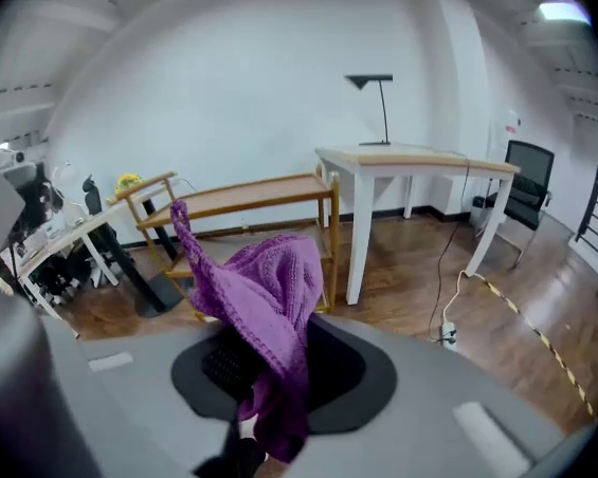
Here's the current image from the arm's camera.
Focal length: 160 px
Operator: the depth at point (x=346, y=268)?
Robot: 1064 mm.
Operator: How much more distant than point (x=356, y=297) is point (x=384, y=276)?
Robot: 144 mm.
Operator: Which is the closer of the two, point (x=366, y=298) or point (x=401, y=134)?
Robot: Point (x=366, y=298).
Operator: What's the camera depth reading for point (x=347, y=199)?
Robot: 1386 mm.
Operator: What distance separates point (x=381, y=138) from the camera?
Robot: 1107 mm.
